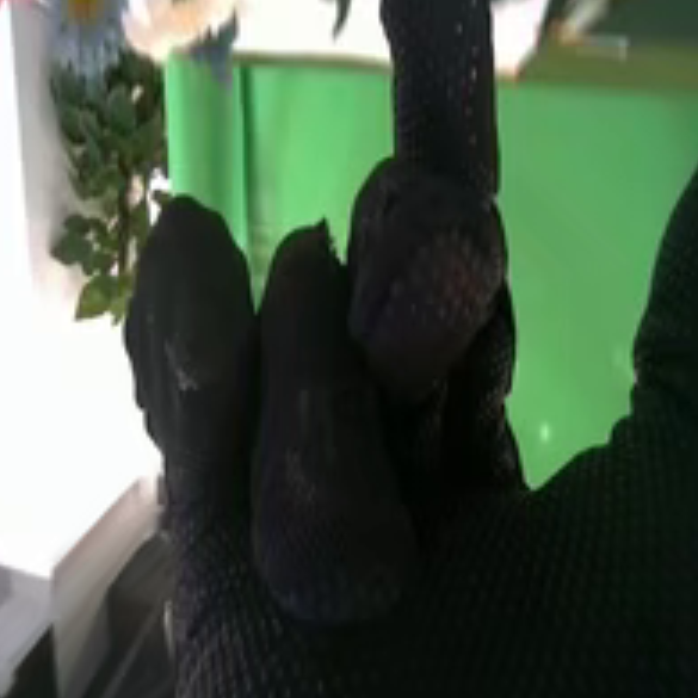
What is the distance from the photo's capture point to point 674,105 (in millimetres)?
970

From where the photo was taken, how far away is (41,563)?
8.950ft

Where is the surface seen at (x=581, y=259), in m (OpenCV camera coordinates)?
(0.621, -0.135, 1.066)

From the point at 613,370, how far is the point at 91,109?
9.198 ft

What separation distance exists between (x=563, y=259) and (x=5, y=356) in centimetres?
290.3

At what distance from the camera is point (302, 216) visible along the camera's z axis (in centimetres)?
126.2

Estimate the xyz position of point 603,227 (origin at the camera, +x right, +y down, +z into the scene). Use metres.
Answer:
(0.665, -0.179, 1.042)

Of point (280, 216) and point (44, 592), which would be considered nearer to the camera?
point (280, 216)

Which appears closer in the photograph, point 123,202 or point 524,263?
point 524,263

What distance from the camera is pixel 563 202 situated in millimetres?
1059

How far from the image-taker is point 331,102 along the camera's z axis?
3.981 ft

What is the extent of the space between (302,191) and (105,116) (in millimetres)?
1908

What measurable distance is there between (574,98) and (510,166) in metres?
0.178

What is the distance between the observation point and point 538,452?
1.152m

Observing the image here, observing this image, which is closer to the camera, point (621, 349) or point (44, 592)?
point (621, 349)

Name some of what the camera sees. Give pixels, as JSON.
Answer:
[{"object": "cream bloom", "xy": [184, 12]}, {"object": "blue daisy-like bloom", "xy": [80, 1]}]

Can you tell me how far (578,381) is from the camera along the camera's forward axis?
1104mm

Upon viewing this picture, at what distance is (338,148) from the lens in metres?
1.217
